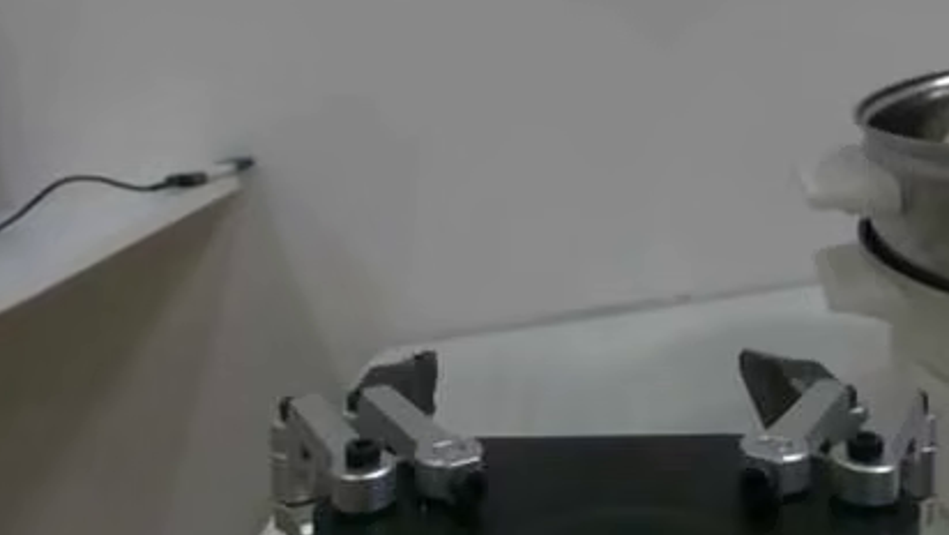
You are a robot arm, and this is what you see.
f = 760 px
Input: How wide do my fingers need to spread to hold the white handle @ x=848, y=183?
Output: approximately 0.049 m
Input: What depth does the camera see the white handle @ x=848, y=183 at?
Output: approximately 0.393 m
